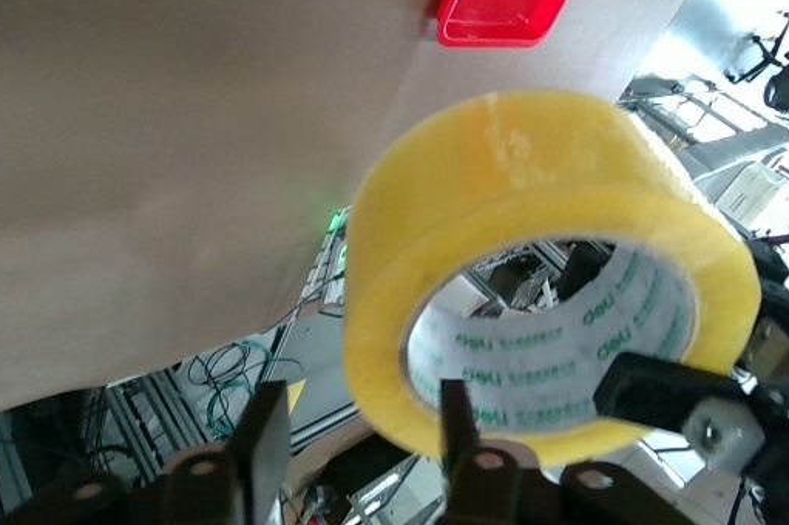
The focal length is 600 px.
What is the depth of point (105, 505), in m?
0.104
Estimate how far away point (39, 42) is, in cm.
48.7
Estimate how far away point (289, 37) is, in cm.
65.9
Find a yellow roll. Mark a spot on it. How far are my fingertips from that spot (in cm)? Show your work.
Where the fingertips would meet: at (365, 412), depth ≈ 16.4 cm
Yellow roll: at (499, 172), depth ≈ 18.3 cm
Forward = object depth - fingertip depth = 18.3 - 16.4 = 1.9 cm
Right of the fingertips ≈ 4.0 cm
Down from the fingertips ≈ -6.6 cm
Straight-line distance = √(forward² + right² + down²) = √(1.9² + 4.0² + (-6.6)²) = 7.9 cm
